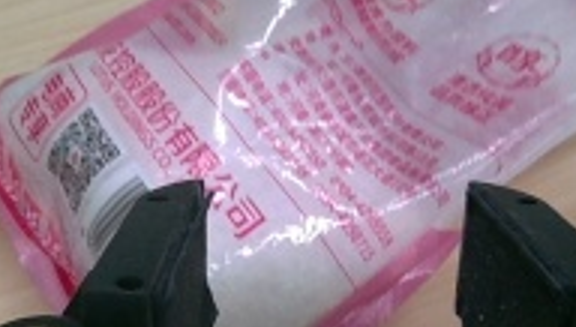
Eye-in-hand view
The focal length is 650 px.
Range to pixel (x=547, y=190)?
21.1 cm
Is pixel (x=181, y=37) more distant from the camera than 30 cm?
no
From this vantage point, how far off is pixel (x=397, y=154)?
15.8 cm
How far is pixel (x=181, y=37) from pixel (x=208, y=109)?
2.6 cm
